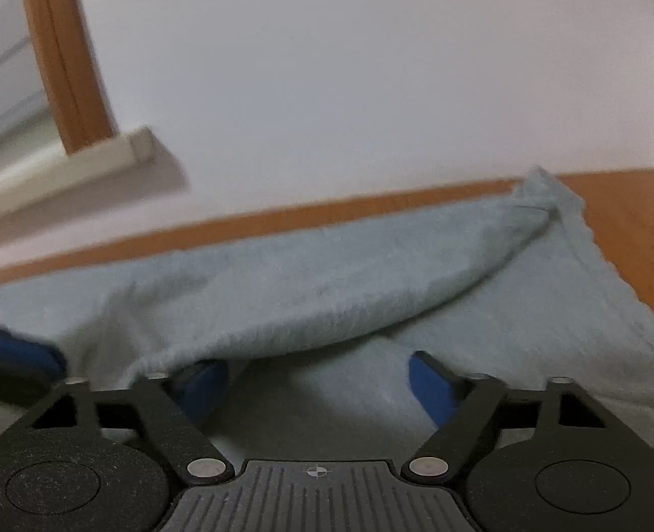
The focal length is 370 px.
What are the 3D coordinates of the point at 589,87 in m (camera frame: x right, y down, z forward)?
(0.273, -0.187, 0.295)

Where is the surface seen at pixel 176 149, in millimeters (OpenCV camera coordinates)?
(-155, -120, 358)

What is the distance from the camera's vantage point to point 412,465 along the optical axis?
0.197ft

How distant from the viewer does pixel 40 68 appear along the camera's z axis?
0.28 metres

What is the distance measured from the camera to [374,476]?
0.06m

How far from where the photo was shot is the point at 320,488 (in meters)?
0.05

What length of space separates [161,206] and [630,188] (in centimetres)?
51.3

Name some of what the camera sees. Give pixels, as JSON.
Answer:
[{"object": "grey garment", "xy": [361, 283]}]

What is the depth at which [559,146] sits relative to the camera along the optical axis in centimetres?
33.6

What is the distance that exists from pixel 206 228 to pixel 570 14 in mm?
441

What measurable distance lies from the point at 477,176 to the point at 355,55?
171mm

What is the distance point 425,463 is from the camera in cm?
6.0

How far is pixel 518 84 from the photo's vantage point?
306 millimetres

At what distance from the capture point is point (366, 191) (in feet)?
1.24

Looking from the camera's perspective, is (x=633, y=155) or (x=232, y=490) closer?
(x=232, y=490)

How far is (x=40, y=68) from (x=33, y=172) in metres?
0.12

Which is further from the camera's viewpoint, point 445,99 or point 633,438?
point 445,99
